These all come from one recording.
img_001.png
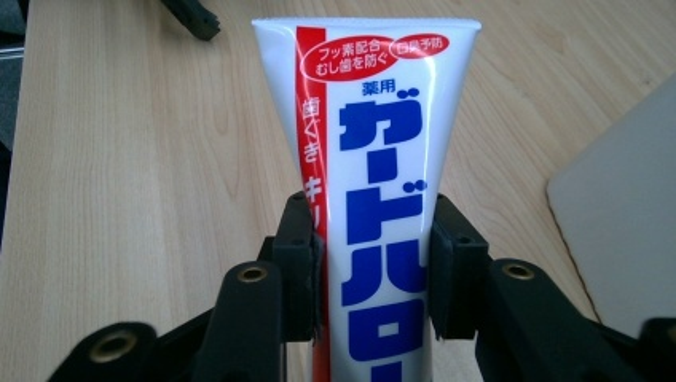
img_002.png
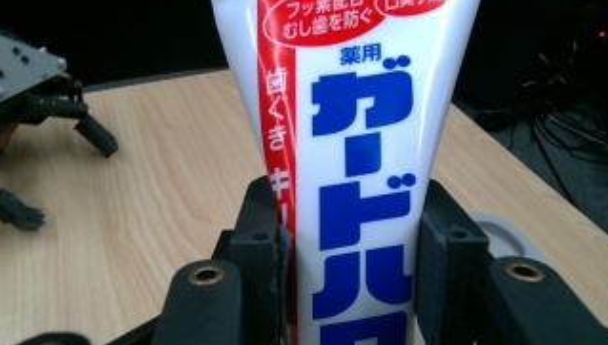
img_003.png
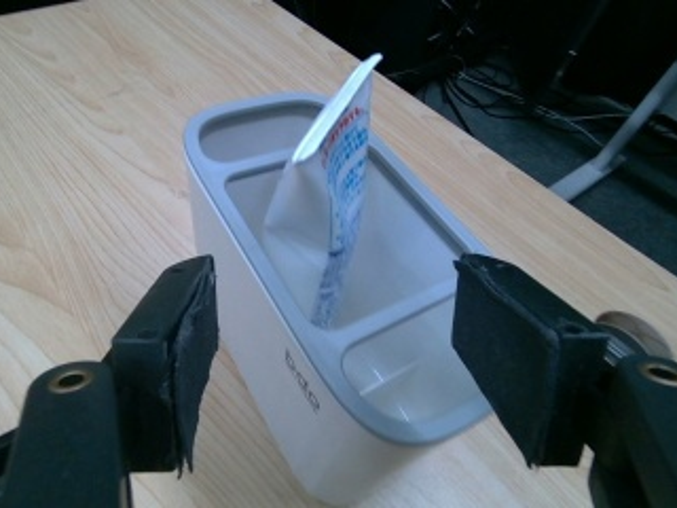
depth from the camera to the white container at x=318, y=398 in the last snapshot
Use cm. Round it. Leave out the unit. 14
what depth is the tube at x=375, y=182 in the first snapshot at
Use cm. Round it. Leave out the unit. 8
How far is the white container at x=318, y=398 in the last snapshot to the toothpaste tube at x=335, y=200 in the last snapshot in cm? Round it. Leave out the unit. 6
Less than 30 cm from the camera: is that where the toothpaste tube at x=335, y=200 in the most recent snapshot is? Yep
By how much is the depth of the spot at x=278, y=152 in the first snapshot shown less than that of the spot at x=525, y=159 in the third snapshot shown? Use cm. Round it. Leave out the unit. 134
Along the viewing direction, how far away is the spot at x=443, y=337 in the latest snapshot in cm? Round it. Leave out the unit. 17
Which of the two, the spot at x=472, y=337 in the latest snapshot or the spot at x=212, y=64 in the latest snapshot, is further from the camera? spot at x=212, y=64 in the latest snapshot
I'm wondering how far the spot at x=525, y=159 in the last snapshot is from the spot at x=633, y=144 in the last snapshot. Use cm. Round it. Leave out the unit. 50
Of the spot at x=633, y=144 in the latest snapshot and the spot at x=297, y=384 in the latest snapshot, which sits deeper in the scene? spot at x=633, y=144 in the latest snapshot
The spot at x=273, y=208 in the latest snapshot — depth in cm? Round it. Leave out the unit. 16
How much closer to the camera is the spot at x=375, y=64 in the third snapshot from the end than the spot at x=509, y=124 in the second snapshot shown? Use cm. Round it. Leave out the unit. 155
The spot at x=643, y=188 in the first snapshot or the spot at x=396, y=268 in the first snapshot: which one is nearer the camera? spot at x=396, y=268 in the first snapshot
